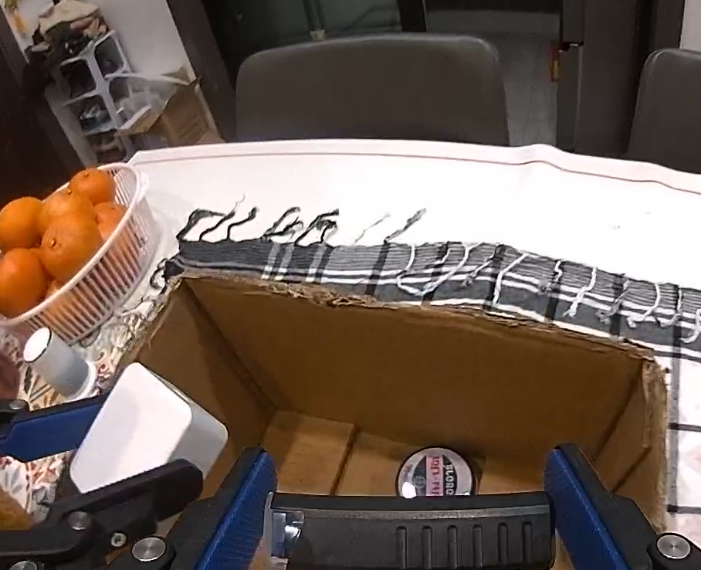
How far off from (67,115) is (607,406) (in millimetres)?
2062

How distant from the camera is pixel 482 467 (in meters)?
0.269

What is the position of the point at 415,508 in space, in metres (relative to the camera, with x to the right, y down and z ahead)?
(0.014, 0.051, 0.100)

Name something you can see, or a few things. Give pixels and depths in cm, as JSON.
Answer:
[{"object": "black flashlight", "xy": [413, 542], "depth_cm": 9.6}, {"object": "round tin", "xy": [438, 474], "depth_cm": 26.2}]

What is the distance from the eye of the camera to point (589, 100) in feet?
4.516

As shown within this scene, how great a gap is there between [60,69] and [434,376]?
1.891 m

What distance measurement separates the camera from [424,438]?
0.927ft

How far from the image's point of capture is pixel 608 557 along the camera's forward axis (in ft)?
0.209

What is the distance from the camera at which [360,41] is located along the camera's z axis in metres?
0.544

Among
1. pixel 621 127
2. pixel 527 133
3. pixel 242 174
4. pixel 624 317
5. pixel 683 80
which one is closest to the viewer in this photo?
pixel 624 317

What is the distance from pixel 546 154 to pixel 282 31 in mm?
1325

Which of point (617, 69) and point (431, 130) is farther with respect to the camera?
point (617, 69)

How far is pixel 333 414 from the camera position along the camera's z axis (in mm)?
307

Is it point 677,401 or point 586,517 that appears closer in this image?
point 586,517

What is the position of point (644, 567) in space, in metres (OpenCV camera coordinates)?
(0.048, 0.047, 0.058)

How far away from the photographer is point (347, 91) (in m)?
0.572

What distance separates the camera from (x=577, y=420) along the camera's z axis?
0.660ft

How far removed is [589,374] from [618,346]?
0.069ft
